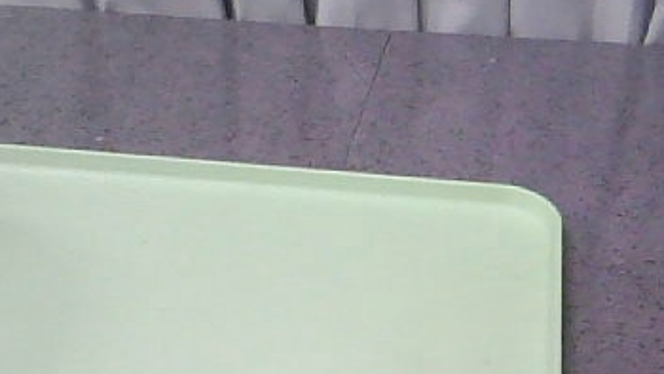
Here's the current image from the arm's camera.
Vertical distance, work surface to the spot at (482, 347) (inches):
0.0
